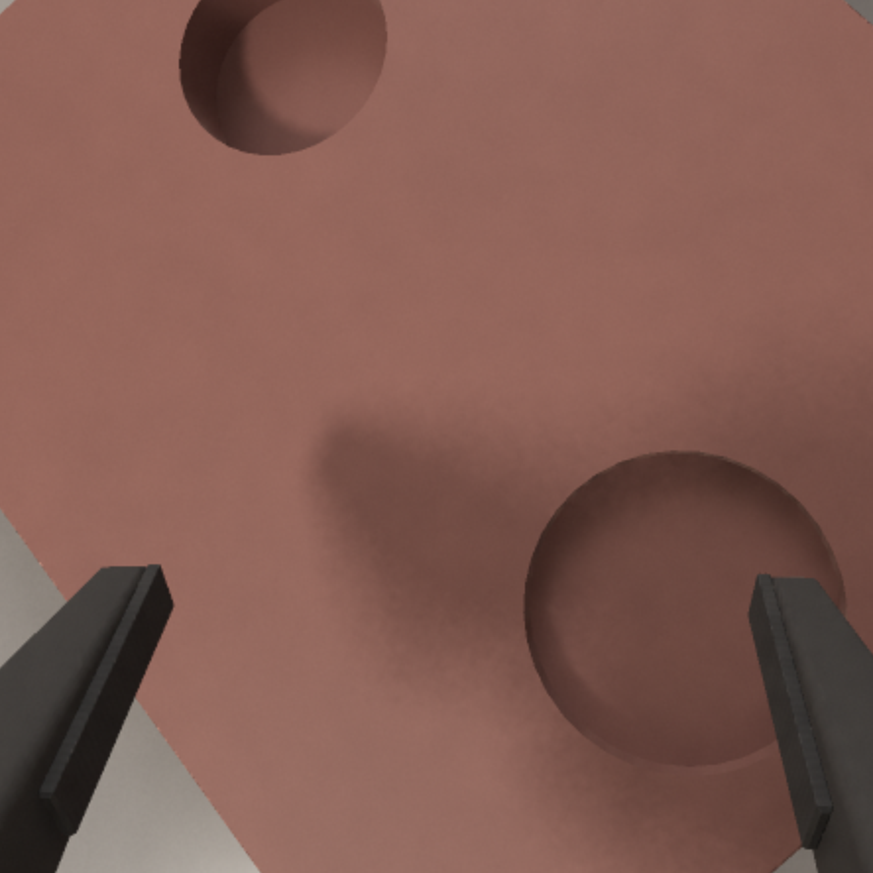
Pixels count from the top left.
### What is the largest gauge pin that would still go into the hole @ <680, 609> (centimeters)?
5

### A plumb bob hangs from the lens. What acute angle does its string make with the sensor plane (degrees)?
73

